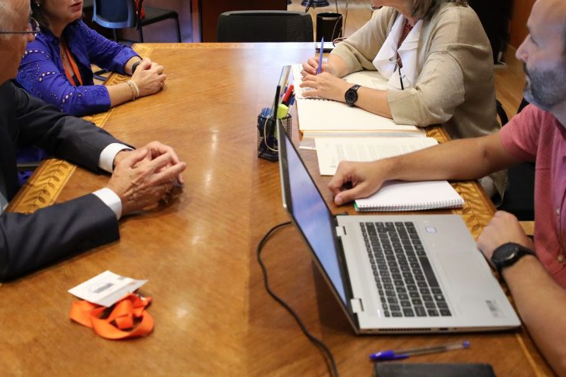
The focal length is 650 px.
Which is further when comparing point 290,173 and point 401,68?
point 401,68

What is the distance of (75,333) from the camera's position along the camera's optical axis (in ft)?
3.46

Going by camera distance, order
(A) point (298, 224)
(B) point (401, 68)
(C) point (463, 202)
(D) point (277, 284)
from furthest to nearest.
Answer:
(B) point (401, 68)
(C) point (463, 202)
(D) point (277, 284)
(A) point (298, 224)

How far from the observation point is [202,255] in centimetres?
127

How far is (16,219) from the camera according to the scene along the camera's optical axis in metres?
1.25

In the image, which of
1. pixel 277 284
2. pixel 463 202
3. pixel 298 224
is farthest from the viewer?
pixel 463 202

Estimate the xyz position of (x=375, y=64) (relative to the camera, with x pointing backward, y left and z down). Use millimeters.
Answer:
(-2312, -330, -440)

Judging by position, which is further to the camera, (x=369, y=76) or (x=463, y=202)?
(x=369, y=76)

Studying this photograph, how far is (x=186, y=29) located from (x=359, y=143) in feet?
13.2

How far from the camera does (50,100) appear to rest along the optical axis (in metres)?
2.11

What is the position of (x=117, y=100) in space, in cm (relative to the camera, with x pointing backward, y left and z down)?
(-212, 54, -29)

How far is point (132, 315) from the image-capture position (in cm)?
108

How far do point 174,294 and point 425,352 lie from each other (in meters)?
0.44

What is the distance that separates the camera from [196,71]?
8.10ft

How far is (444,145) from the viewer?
62.0 inches

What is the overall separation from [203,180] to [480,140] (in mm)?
679

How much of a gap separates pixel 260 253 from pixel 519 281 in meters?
0.48

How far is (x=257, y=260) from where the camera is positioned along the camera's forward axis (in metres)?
1.25

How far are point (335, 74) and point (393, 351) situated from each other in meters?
1.46

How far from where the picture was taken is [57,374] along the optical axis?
0.97 meters

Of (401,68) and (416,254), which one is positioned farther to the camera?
(401,68)

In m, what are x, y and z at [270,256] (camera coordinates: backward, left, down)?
(-1.26, 0.02, 0.13)

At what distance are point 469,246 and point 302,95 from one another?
98 cm
